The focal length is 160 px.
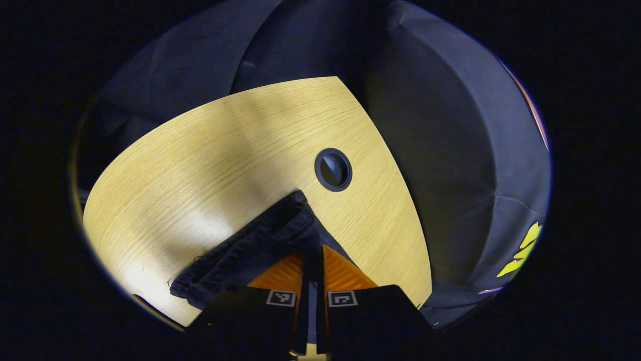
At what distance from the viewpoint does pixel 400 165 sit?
0.914 ft

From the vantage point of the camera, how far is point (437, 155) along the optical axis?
20.4 cm

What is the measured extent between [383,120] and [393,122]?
2.0 centimetres

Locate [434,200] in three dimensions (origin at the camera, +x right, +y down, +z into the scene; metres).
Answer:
(0.233, 0.038, 0.261)

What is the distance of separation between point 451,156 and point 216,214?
313 millimetres

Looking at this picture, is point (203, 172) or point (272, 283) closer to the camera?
point (272, 283)

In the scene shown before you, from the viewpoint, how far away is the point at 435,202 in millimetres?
262

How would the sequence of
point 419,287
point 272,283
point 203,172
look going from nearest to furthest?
1. point 272,283
2. point 203,172
3. point 419,287

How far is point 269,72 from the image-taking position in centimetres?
29.9

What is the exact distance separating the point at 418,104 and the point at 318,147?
16.9 cm

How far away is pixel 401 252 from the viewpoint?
0.873 ft

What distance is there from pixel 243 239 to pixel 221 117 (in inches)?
5.29

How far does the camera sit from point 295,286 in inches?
2.95

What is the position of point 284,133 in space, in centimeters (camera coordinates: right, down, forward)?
(-3.8, -6.3, 16.4)

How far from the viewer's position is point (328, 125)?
0.20 metres

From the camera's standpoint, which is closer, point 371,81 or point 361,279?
point 361,279

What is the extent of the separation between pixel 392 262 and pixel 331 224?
180 mm

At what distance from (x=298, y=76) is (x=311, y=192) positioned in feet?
1.00

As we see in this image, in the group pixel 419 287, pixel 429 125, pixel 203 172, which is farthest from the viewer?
pixel 419 287

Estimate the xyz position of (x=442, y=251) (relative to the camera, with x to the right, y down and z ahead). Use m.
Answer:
(0.362, 0.224, 0.325)

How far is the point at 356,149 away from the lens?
0.739ft

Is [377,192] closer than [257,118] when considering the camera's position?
No

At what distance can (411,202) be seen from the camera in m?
0.30
